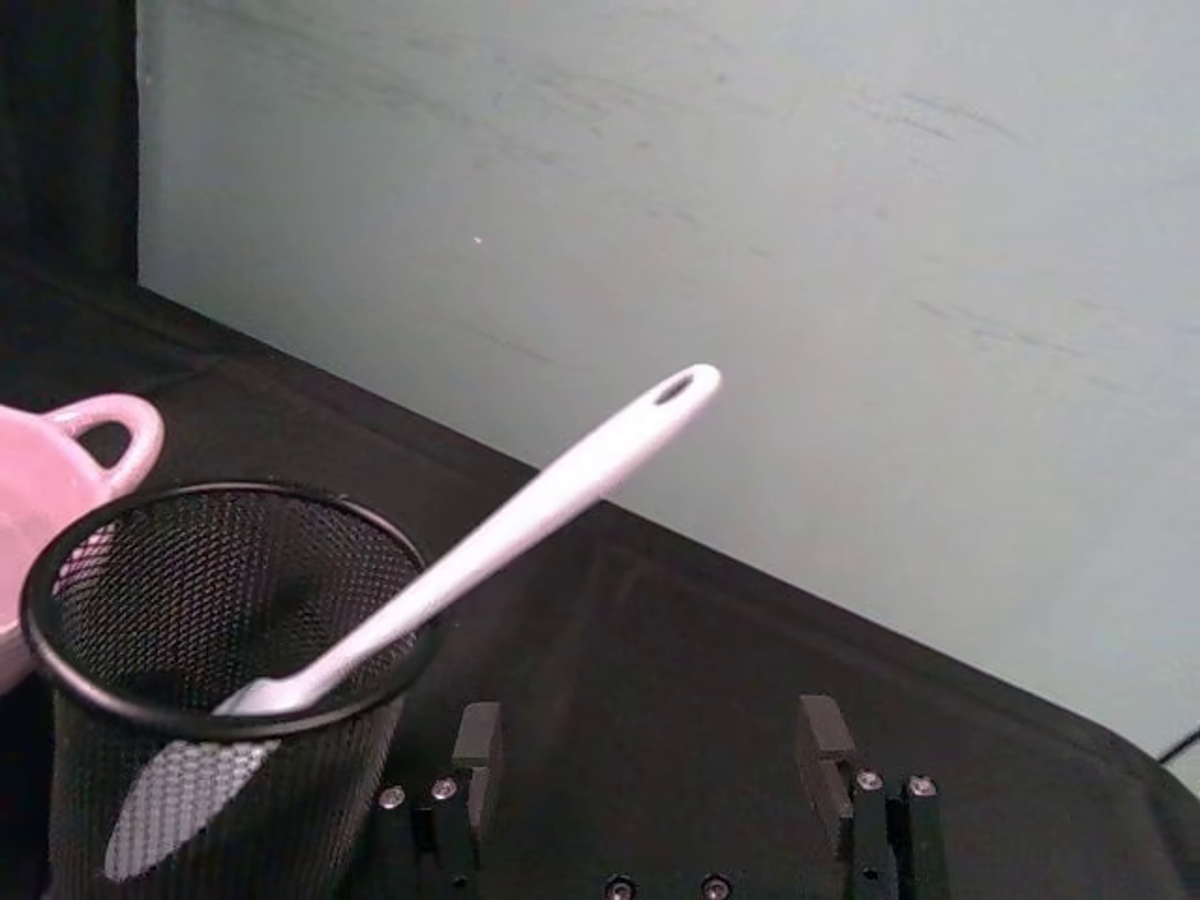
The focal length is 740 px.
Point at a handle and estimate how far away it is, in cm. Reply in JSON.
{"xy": [610, 454], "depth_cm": 17.0}
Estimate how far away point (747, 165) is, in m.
0.643
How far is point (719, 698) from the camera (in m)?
0.338
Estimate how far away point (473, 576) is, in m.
0.174
